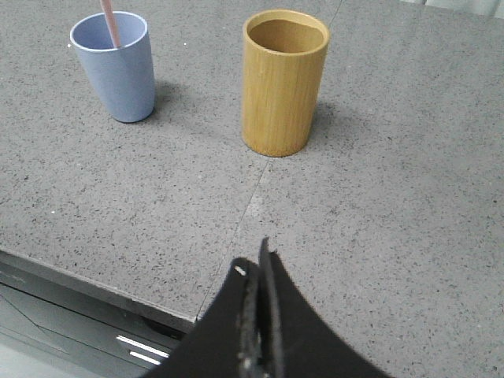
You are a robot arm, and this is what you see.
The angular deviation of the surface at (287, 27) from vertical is 8 degrees.
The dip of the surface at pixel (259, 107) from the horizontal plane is 89 degrees.
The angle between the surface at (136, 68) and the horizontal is 84 degrees.
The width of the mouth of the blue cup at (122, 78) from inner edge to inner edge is 7.4 centimetres.
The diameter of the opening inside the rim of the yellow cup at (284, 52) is 7.7 centimetres.
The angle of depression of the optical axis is 51 degrees.
